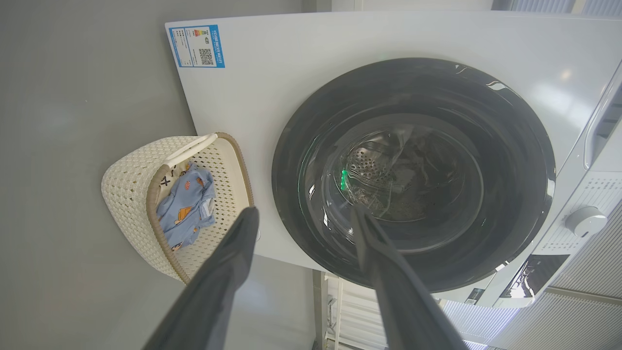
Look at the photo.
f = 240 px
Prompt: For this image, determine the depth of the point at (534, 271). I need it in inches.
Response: 18 in.

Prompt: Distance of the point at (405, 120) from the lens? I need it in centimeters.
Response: 38 cm.

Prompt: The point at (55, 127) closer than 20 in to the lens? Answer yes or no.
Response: Yes.

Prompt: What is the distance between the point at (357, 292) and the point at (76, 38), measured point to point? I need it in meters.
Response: 1.92 m.

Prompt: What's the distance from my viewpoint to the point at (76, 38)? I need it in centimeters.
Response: 31 cm.

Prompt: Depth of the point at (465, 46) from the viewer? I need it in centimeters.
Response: 31 cm.

